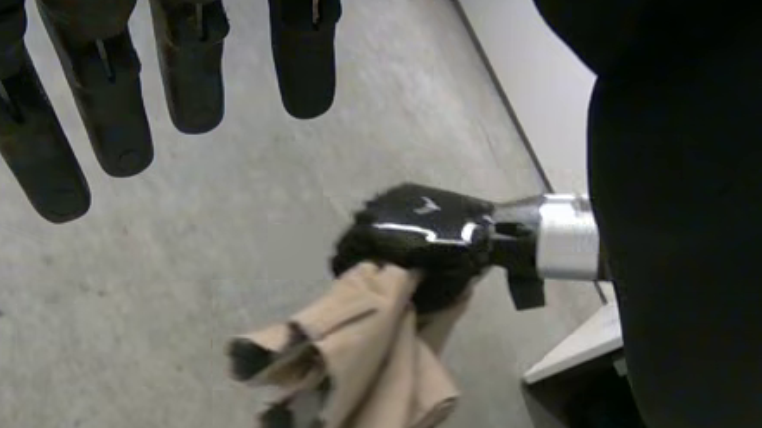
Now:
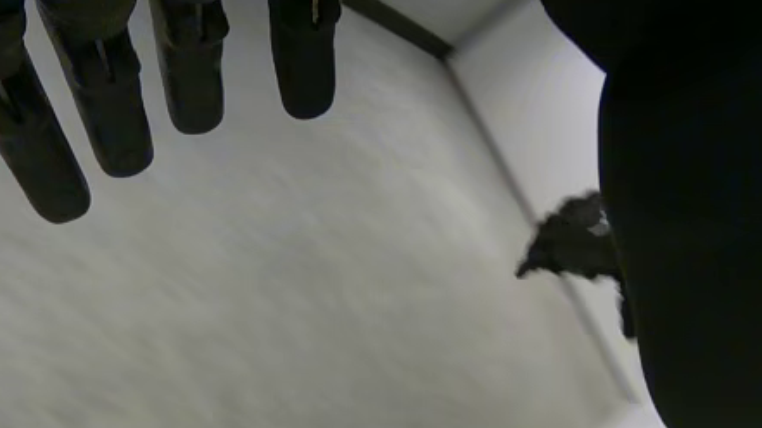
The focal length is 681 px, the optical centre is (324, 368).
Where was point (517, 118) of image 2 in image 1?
[504, 10]
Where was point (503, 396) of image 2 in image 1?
[481, 294]
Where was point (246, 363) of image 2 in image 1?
[227, 254]
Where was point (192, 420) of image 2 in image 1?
[175, 307]
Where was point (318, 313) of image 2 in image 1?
[298, 207]
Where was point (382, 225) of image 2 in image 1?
[363, 120]
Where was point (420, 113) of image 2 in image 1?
[403, 3]
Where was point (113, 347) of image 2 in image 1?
[95, 234]
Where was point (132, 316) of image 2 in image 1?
[112, 204]
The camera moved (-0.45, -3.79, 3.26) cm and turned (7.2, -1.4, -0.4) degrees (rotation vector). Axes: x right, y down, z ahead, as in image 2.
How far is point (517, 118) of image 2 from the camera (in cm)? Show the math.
Same point in image 1: (504, 10)
Lens distortion: small
Corrected for the turn = (504, 10) rotated by (-7.2, 1.4, 0.4) degrees = (514, 112)
Parallax in y = 112 - 118 = -6 px, too small to triangulate
Estimated depth ≈ 266.8 cm
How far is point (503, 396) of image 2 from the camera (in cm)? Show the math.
Same point in image 1: (481, 294)
Lens distortion: small
Corrected for the turn = (481, 294) rotated by (-7.2, 1.4, 0.4) degrees = (498, 381)
Parallax in y = 381 - 396 = -15 px
Pixels from centre = 381 - 368 = 13 px
Depth = (focal length * move down - pixels from centre * move ahead) / parallax = (681 * (-3.79) - 13 * 3.26) / (-15) = (-2580.99 - 42.38) / (-15) = -2623.37 / (-15) = 174.9 cm
